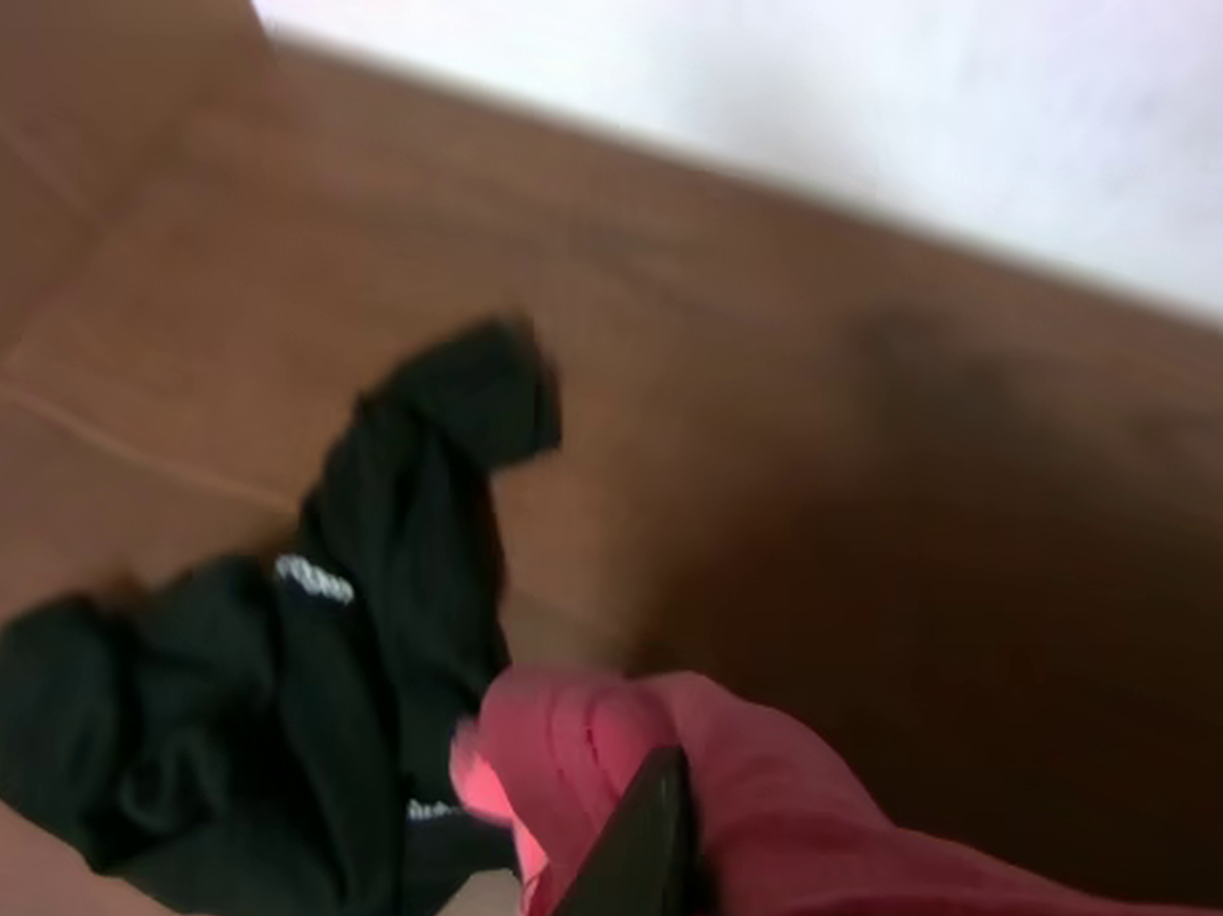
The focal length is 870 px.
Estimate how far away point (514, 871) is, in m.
0.45
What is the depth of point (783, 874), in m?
0.06
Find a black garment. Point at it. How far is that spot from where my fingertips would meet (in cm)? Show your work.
Where the fingertips would meet: pixel (702, 789), depth ≈ 9.5 cm
Black garment: pixel (209, 730), depth ≈ 39.9 cm
Forward = object depth - fingertip depth = 39.9 - 9.5 = 30.4 cm
Right of the fingertips ≈ -23.2 cm
Down from the fingertips ≈ 8.1 cm
Distance = √(forward² + right² + down²) = √(30.4² + (-23.2)² + 8.1²) = 39.1 cm
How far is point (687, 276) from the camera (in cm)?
60.0
